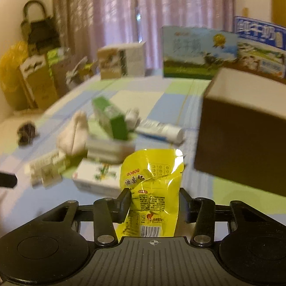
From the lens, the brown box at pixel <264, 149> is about 6.2 inches away.
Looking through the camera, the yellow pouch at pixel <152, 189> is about 5.3 inches away.
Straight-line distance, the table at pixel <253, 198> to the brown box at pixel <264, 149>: 2.9 inches.
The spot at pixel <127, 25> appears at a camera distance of 50.4 inches.
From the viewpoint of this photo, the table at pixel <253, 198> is 7.2 inches away.
